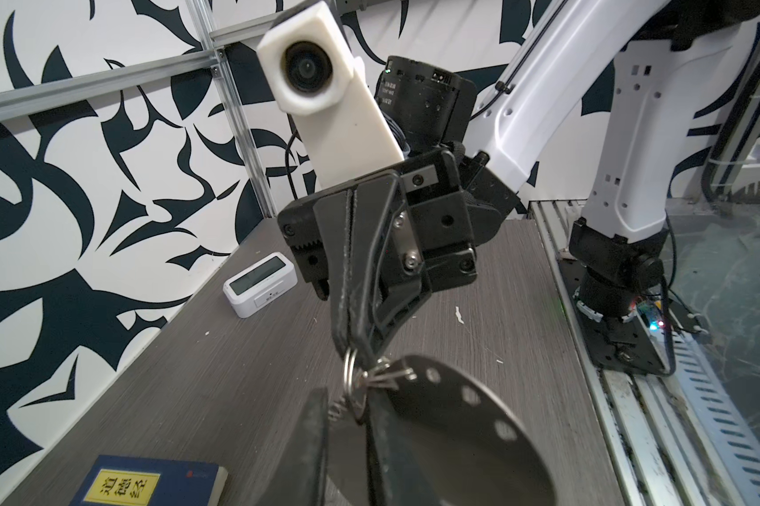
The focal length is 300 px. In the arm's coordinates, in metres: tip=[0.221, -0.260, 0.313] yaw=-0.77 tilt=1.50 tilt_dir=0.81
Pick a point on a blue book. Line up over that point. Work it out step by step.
Blue book: at (148, 486)
Spot straight below the gripper: (342, 407)
Gap right in the picture ≈ -0.297 m
Gap up in the picture ≈ 0.110 m (measured in the arm's xy plane; from this camera angle, the point appears below the landing spot)
Picture right, in the arm's axes = (cos(yaw), sin(yaw)) = (cos(-0.77), sin(-0.77)) = (0.718, -0.696)
Picture up, in the arm's axes = (-sin(yaw), cos(yaw)) = (0.696, 0.718)
Move = gap right × picture right + gap up × picture up = -0.297 × (0.718, -0.696) + 0.110 × (0.696, 0.718) = (-0.137, 0.286) m
New position = tip + move = (0.221, -0.260) + (-0.137, 0.286) = (0.084, 0.026) m
Distance to move = √((-0.137)² + 0.286²) = 0.317 m
Already lined up (within 0.02 m)? 0.317 ≥ 0.02, so no
